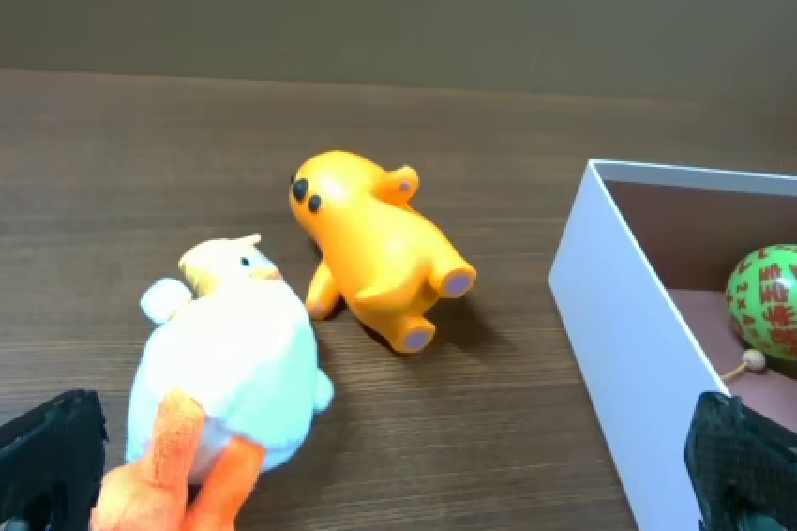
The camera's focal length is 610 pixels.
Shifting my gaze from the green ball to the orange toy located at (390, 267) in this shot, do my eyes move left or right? Left
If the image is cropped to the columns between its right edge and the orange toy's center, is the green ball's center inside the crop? Yes
